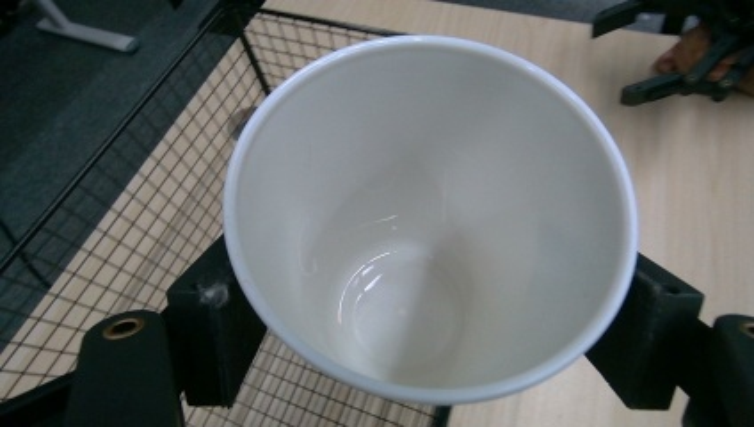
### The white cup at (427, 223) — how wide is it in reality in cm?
6.2 centimeters

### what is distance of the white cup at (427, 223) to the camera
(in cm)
12.1 centimeters

